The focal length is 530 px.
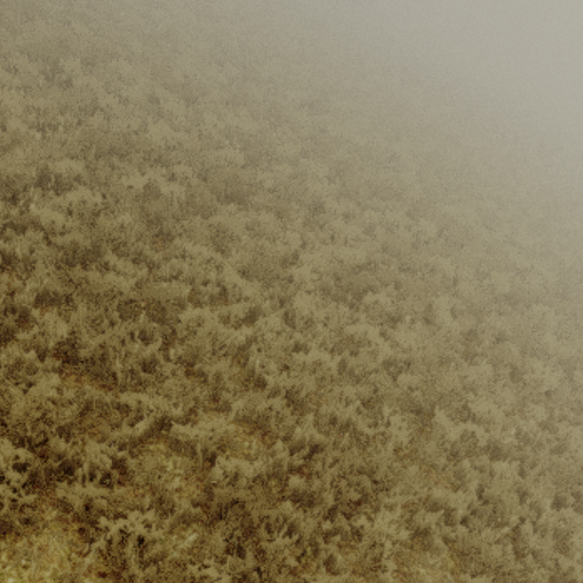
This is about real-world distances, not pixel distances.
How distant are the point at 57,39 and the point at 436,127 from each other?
14072mm

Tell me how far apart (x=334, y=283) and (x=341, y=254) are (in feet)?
2.23

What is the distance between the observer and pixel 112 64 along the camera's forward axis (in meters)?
14.4

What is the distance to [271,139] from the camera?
13988 mm

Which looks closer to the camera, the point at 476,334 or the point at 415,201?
the point at 476,334

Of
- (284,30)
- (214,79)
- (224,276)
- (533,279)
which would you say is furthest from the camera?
(284,30)

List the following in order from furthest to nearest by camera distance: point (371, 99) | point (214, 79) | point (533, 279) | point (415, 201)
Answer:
point (371, 99) > point (214, 79) > point (415, 201) > point (533, 279)

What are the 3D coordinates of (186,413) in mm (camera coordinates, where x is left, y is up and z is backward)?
(1116, -1346, -5856)

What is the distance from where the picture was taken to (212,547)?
441cm

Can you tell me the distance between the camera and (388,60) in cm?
3058

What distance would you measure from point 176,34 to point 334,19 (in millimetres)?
25394

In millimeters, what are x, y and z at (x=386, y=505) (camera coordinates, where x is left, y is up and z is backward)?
(-1041, -2343, -5488)

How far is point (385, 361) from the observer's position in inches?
324

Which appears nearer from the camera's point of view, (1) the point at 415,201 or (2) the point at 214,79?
(1) the point at 415,201

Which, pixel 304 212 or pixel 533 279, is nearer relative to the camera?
pixel 304 212

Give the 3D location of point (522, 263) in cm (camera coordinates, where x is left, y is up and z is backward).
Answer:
(-579, 70, -1301)

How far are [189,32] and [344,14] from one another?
88.4ft

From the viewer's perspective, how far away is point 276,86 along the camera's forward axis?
1910cm

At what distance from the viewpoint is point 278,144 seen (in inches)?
557

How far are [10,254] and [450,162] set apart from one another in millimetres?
14222

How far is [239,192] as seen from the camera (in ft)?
36.4
